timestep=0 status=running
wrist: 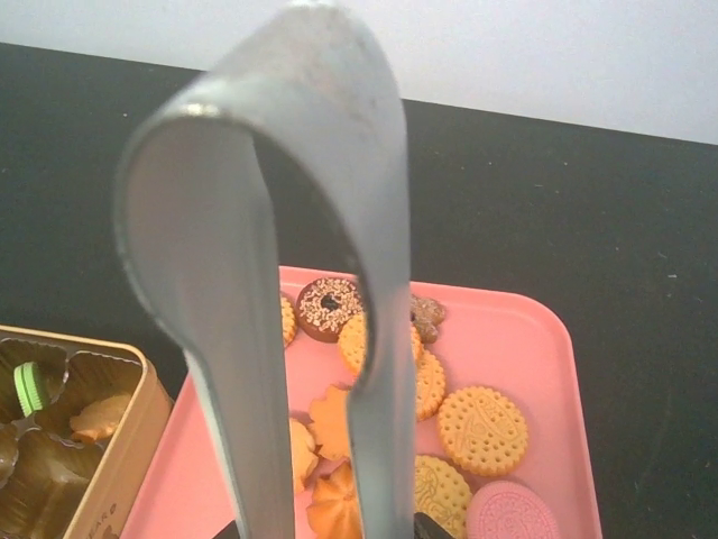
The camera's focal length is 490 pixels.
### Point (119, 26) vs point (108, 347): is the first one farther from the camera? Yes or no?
yes

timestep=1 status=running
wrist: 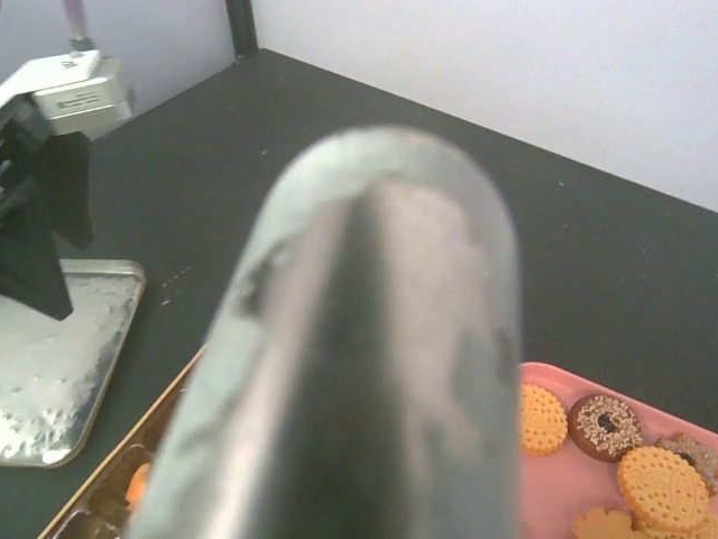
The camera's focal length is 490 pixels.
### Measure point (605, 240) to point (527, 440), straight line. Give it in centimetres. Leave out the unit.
23.0

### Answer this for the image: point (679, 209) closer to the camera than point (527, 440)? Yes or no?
no

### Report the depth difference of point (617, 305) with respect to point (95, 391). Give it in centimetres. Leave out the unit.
6.0

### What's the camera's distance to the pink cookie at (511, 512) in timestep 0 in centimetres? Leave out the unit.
23.1

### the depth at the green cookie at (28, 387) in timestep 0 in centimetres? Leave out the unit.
23.1

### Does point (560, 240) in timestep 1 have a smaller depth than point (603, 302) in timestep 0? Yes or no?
no

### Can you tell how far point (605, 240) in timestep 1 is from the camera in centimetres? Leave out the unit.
46.8

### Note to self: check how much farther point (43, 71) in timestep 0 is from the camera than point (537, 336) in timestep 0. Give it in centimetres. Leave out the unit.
24.5

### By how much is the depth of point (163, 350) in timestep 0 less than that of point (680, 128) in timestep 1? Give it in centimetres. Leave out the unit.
19.6

